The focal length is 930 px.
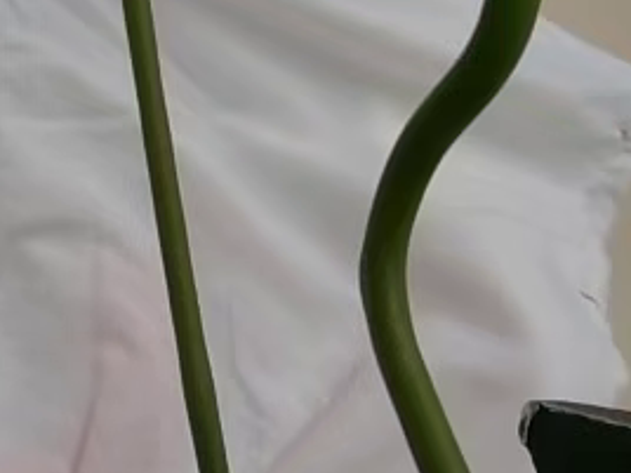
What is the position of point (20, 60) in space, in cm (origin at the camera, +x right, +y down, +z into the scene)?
(-8.3, -5.0, 26.2)

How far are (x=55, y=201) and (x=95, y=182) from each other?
0.048ft

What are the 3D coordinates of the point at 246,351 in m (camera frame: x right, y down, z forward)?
(-0.020, 0.033, 0.270)

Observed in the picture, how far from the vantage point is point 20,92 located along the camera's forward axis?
0.258 meters

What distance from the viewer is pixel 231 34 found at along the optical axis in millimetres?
317

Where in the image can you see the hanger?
(434, 408)

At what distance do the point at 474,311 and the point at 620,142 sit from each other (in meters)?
0.166

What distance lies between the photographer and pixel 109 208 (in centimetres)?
26.2

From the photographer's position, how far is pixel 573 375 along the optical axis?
295mm

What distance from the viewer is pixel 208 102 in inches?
11.84

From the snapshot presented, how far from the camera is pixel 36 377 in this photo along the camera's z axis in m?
0.229

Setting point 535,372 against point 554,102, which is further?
point 554,102

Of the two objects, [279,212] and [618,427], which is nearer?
[618,427]

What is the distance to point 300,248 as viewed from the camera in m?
0.296

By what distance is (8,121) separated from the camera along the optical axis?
0.827ft

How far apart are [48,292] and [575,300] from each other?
0.183 metres

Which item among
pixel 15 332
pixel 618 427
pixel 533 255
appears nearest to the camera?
pixel 618 427
